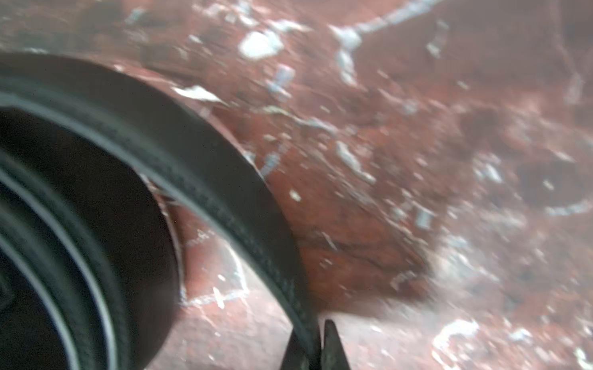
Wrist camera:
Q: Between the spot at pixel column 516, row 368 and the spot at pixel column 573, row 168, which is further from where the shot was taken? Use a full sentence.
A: When the spot at pixel column 573, row 168 and the spot at pixel column 516, row 368 are compared by camera distance, the farther is the spot at pixel column 516, row 368.
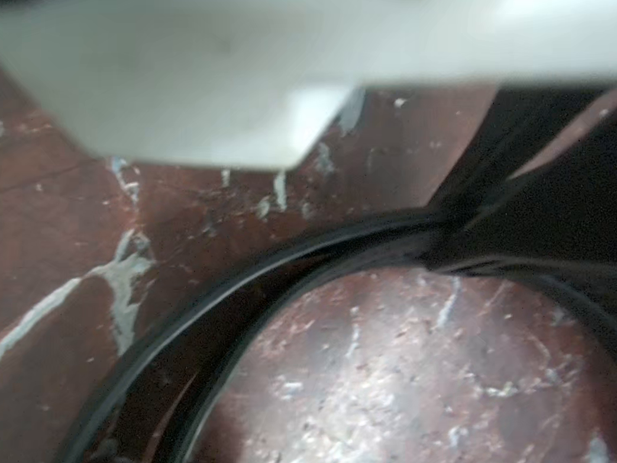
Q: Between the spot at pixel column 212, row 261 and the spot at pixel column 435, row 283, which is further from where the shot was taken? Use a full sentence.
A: When the spot at pixel column 435, row 283 and the spot at pixel column 212, row 261 are compared by camera distance, the farther is the spot at pixel column 435, row 283.
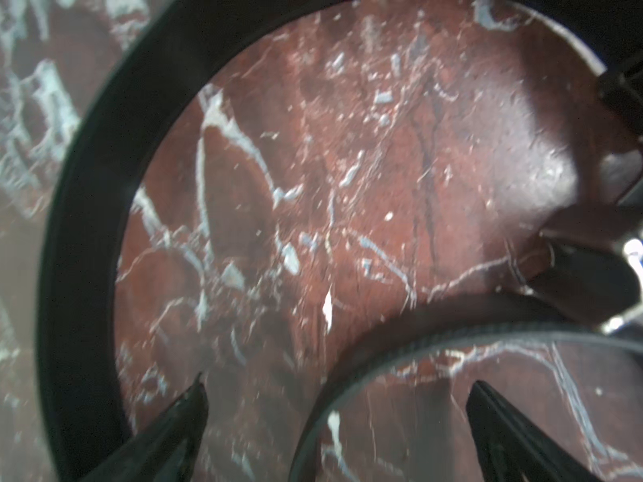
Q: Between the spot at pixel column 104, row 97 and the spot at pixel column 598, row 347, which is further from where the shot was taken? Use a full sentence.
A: When the spot at pixel column 598, row 347 and the spot at pixel column 104, row 97 are compared by camera distance, the farther is the spot at pixel column 104, row 97.
